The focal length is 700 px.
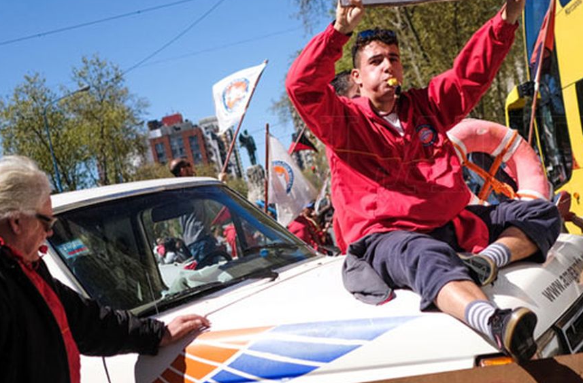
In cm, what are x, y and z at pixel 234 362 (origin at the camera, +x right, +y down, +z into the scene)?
(-20, 60, 249)

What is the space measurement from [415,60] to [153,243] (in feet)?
80.9

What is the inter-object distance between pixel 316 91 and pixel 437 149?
70cm

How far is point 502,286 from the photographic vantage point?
2685 mm

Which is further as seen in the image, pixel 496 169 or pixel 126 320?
pixel 496 169

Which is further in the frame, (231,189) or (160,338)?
(231,189)

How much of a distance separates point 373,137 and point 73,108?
42.1 m

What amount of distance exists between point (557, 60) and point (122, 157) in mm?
39146

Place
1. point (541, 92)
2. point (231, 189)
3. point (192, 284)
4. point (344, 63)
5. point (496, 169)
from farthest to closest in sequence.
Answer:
1. point (344, 63)
2. point (541, 92)
3. point (496, 169)
4. point (231, 189)
5. point (192, 284)

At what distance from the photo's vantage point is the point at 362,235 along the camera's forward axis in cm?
321

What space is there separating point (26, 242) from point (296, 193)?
839 cm

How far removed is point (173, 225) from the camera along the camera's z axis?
11.8 ft

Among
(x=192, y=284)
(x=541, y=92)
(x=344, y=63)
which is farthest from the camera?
(x=344, y=63)

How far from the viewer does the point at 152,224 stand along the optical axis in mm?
3506

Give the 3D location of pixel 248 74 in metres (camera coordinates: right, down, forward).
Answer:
(-0.68, -1.88, 11.14)

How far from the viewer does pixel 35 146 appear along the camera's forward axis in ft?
117

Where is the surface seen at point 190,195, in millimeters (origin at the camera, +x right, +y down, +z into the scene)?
(-553, 18, 3850)

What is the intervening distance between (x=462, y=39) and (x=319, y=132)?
83.7 feet

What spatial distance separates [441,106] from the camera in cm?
355

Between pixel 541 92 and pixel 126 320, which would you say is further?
pixel 541 92

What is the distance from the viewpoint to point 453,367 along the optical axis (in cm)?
237

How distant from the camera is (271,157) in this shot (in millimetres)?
10842

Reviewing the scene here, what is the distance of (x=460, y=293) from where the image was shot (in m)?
2.40
